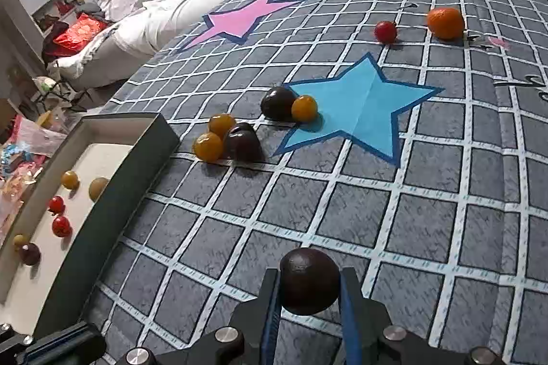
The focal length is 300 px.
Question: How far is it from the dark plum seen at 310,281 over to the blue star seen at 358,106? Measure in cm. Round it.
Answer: Roughly 15 centimeters.

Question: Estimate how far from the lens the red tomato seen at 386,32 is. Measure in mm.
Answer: Its depth is about 240 millimeters.

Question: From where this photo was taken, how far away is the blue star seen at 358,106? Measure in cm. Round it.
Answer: Its depth is about 21 centimeters.

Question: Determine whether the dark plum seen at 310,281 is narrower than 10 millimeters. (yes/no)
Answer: No

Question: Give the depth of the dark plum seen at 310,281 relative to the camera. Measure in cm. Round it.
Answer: 11 centimeters.

